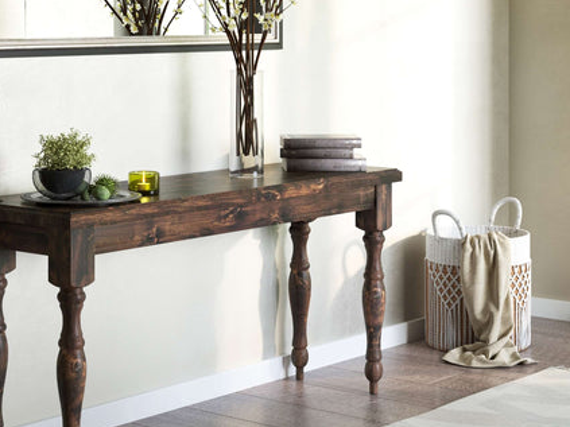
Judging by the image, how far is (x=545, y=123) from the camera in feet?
19.0

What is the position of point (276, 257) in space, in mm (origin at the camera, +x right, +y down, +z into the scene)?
(-30, 162, 4719)

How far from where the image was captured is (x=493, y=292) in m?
5.02

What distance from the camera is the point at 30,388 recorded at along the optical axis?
386 centimetres

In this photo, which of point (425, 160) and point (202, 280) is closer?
point (202, 280)

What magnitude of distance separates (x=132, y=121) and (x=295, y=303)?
1.02 metres

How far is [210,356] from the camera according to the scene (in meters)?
4.47

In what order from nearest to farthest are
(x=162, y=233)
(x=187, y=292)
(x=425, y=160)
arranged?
1. (x=162, y=233)
2. (x=187, y=292)
3. (x=425, y=160)

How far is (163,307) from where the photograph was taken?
168 inches

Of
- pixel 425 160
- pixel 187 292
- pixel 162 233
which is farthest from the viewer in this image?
pixel 425 160

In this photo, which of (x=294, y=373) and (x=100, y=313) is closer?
(x=100, y=313)

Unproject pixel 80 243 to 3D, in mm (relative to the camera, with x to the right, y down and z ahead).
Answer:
(-535, 77, 3360)

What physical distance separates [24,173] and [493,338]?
2.06m

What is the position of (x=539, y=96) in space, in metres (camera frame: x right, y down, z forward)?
(1.14, -0.53, 5.78)

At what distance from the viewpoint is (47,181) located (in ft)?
11.4

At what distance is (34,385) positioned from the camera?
387 centimetres

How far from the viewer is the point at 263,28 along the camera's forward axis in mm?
4432

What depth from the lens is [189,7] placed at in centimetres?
426

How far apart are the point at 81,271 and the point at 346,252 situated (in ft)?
5.95

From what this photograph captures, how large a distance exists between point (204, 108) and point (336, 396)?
3.59ft

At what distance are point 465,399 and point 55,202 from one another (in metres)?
1.71

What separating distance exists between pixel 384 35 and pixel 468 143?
78cm

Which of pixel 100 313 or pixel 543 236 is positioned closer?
pixel 100 313
